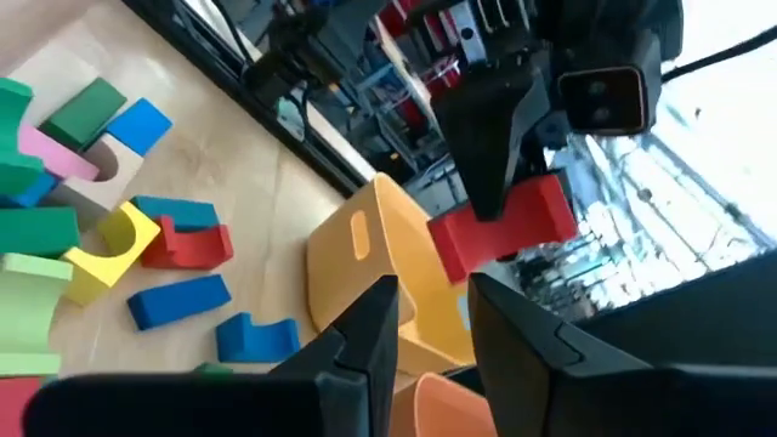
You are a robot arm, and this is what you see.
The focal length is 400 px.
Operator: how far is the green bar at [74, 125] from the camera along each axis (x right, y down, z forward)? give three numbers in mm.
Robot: (-221, -65, 272)
